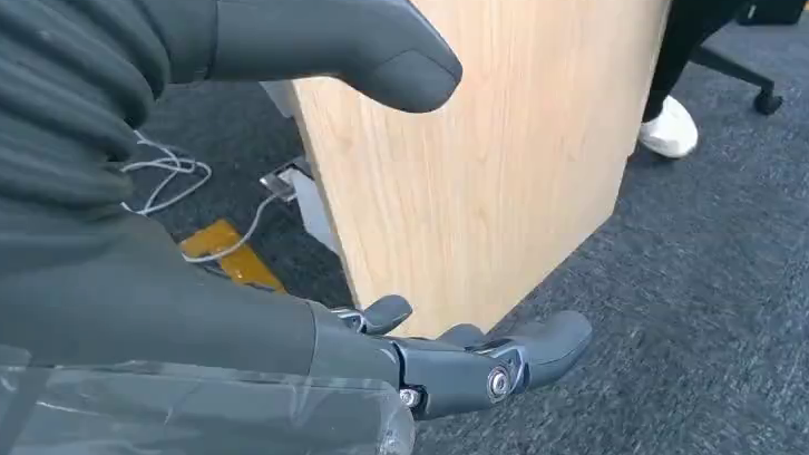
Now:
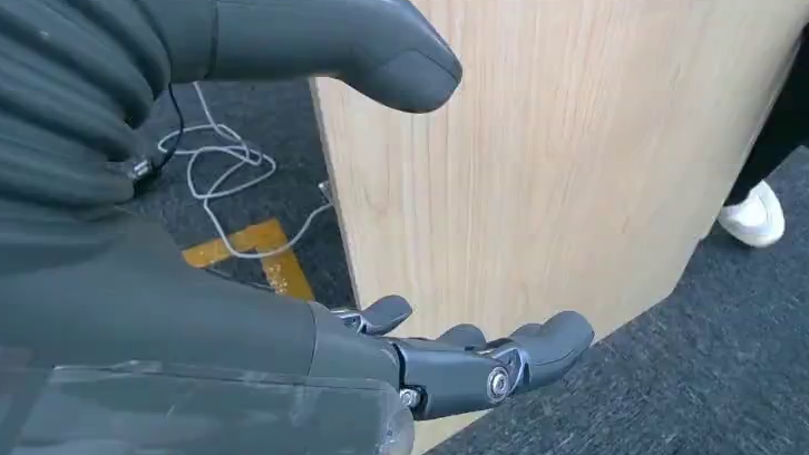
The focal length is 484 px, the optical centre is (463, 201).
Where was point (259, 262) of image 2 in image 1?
[216, 263]
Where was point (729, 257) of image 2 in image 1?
[655, 172]
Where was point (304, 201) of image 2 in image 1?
[248, 197]
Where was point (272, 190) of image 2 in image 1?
[212, 193]
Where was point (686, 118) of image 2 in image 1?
[596, 34]
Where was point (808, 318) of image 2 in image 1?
[730, 210]
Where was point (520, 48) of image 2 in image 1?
out of view
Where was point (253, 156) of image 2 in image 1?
[185, 165]
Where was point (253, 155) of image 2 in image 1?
[185, 164]
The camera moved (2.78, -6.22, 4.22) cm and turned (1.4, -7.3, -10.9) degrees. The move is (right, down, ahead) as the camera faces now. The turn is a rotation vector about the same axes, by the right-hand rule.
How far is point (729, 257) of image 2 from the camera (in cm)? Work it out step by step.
Match in image 1: (655, 172)
Lens distortion: small
With the camera's turn undone = (655, 172) rotated by (-1.4, 7.3, 10.9) degrees = (731, 228)
Shift in y = 228 - 257 = -29 px
Pixels from centre = 228 - 201 = 27 px
Depth = (focal length × move down - pixels from centre × move ahead) / shift = (484 × (-6.22) - 27 × 4.22) / (-29) = (-3010.48 - 113.94) / (-29) = -3124.42 / (-29) = 107.7 cm
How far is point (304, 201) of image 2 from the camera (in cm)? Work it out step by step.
Match in image 1: (248, 197)
Lens distortion: small
With the camera's turn undone = (248, 197) rotated by (-1.4, 7.3, 10.9) degrees = (321, 176)
Shift in y = 176 - 201 = -25 px
Pixels from centre = 176 - 201 = -25 px
Depth = (focal length × move down - pixels from centre × move ahead) / shift = (484 × (-6.22) - (-25) × 4.22) / (-25) = (-3010.48 - (-105.5)) / (-25) = -2904.98 / (-25) = 116.2 cm
